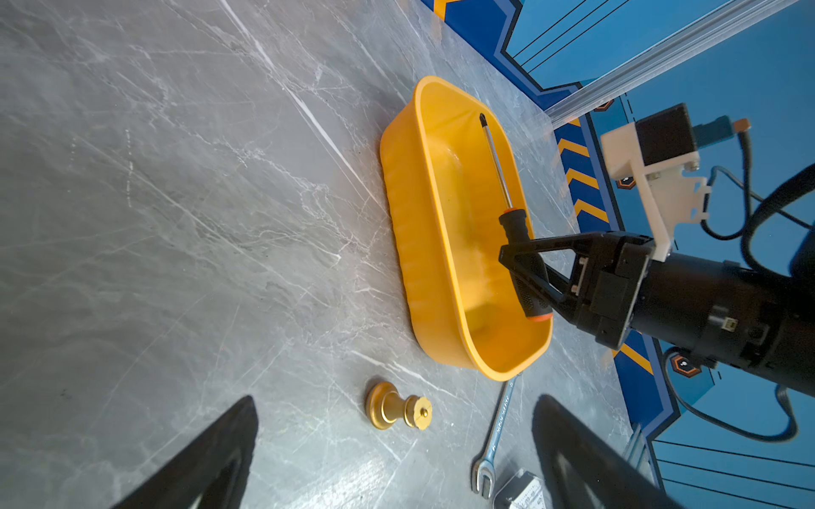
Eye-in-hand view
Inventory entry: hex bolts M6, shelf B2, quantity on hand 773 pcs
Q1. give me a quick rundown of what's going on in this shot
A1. A black robot gripper is at the handle of a black-and-orange screwdriver in a yellow bin on a grey marbled surface. A gold knob-like piece and an open-ended wrench lie nearby. The background is blue with dark blue and yellow chevron markings, and two dark blurry fingers show at the bottom edge.

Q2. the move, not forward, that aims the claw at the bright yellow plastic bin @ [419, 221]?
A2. right 2 centimeters, up 1 centimeter

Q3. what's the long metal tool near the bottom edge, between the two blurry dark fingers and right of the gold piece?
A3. It's a wrench with an open-ended jaw.

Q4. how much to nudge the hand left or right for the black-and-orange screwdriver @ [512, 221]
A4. right 11 centimeters

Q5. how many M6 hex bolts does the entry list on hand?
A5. The entry lists 773 pcs on hand.

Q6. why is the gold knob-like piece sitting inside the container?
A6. It isn't, it's on the grey surface.

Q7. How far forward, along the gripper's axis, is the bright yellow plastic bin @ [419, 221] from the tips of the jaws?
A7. 15 centimeters

